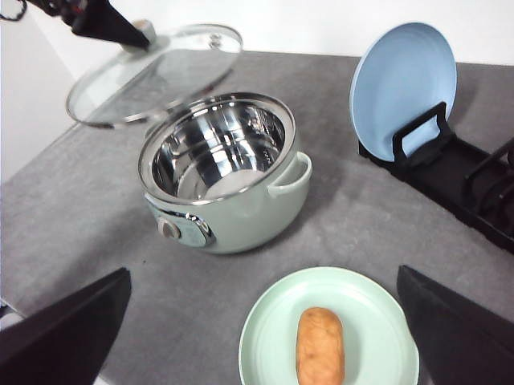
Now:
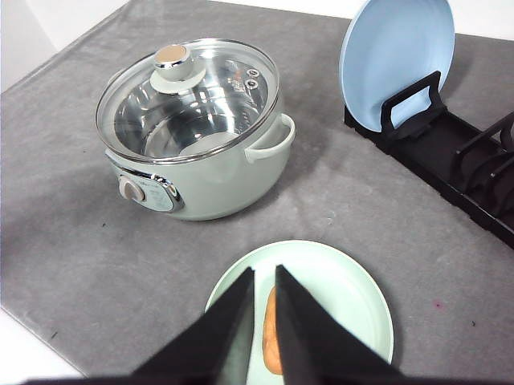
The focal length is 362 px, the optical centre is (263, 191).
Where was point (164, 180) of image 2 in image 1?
[197, 219]
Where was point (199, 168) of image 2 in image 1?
[228, 205]
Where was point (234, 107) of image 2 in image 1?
[256, 147]
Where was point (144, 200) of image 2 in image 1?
[180, 237]
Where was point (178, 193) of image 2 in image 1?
[210, 229]
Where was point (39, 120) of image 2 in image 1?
[82, 169]
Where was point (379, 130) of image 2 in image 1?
[392, 159]
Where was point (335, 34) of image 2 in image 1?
[345, 72]
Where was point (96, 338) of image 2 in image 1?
[142, 367]
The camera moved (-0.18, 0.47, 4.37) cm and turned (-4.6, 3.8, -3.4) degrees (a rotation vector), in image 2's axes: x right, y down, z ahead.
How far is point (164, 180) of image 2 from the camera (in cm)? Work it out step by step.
Same point in image 1: (197, 219)
Lens distortion: small
With the camera's turn undone = (197, 219) rotated by (4.6, -3.8, 3.4) degrees = (171, 185)
Parallax in x = 171 - 164 = 7 px, too small to triangulate
Depth by eye ~ 41.6 cm
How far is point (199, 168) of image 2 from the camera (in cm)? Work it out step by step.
Same point in image 1: (228, 205)
Lens distortion: small
With the camera's turn undone = (228, 205) rotated by (4.6, -3.8, 3.4) degrees = (204, 173)
Parallax in x = 204 - 199 = 5 px, too small to triangulate
Depth by eye ~ 40.5 cm
